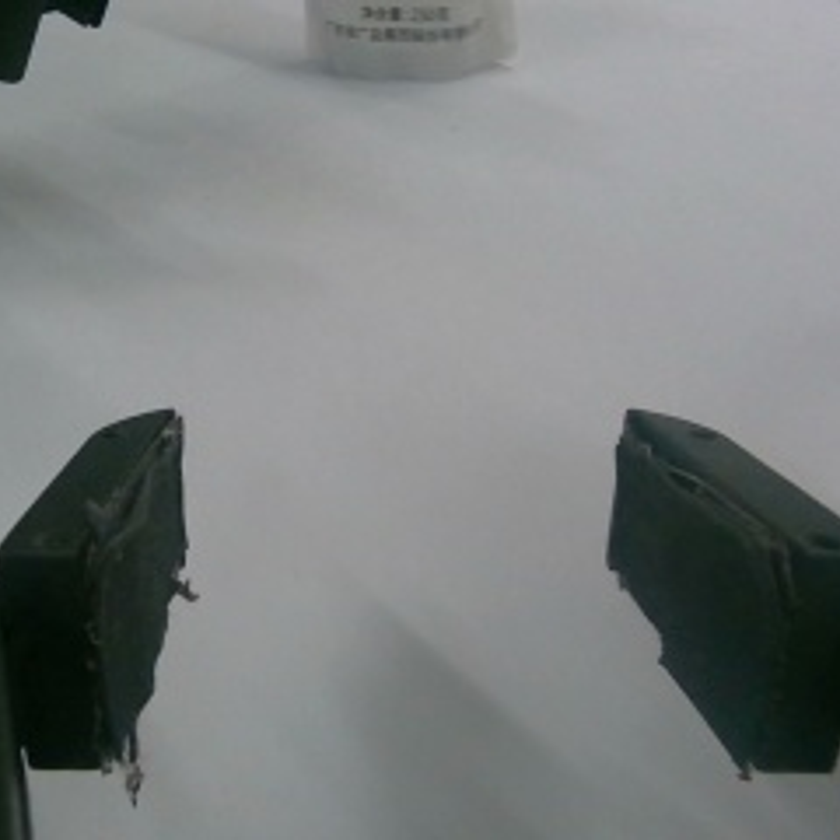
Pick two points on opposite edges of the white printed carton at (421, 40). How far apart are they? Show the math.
Actual size ≈ 9.2 cm
Edges: (309, 40), (516, 40)
Size in the image = 516 - 309 = 207 px
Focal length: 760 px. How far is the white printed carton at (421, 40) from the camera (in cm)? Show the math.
Distance = focal length * actual size / size in the image = 760 * 9.2 / 207 = 33.8 cm
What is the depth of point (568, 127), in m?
0.294
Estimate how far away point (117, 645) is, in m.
0.073
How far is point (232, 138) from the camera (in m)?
0.294
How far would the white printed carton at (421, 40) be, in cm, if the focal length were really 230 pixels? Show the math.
Distance = focal length * actual size / size in the image = 230 * 9.2 / 207 = 10.2 cm
